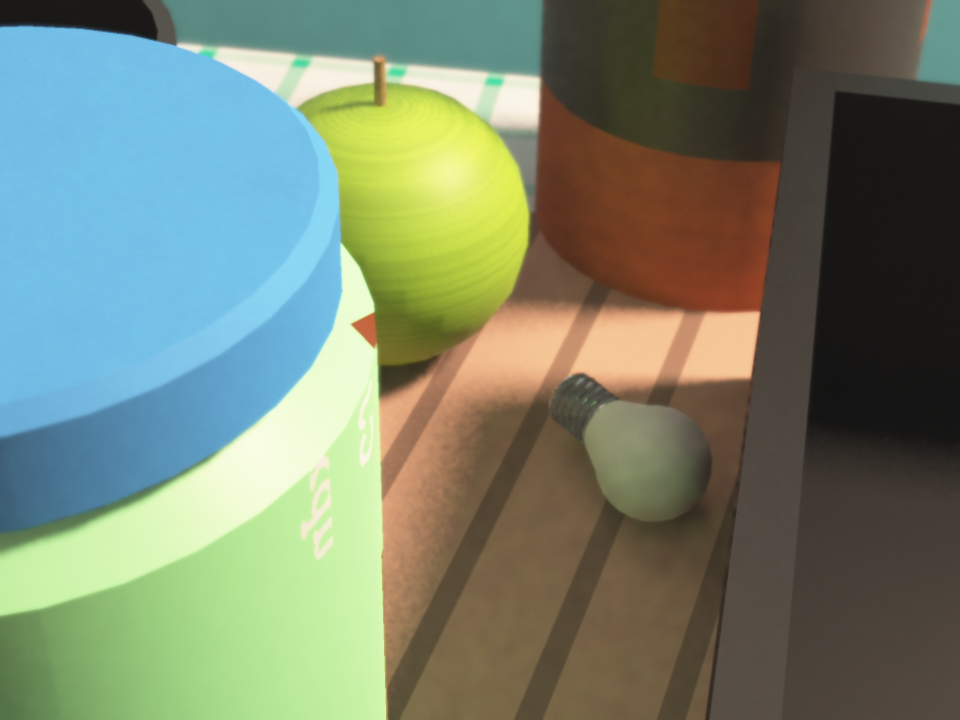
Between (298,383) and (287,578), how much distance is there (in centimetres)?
2.1

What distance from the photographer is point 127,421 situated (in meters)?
0.152

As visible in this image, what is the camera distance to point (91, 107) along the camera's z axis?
0.623ft

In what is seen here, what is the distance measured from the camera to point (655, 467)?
1.014 feet

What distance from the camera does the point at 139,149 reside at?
182 mm

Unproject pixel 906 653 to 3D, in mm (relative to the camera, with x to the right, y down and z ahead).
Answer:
(76, 52, 293)

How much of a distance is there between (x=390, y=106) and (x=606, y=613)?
112 mm

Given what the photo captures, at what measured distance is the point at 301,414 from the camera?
0.172 metres

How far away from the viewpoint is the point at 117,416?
5.93 inches

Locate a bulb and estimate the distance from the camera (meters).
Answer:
(635, 449), 0.311 meters

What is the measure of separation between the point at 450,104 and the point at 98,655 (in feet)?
0.671

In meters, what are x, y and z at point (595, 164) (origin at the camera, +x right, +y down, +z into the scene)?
(0.026, -0.044, 0.373)

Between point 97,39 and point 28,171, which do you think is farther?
point 97,39

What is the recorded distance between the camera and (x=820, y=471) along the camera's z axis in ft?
1.089

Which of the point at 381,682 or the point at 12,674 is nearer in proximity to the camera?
the point at 12,674

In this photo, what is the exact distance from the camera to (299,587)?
6.96 inches

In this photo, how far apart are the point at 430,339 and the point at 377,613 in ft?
0.460

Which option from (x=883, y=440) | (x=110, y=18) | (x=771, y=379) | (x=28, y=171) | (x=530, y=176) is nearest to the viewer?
(x=28, y=171)
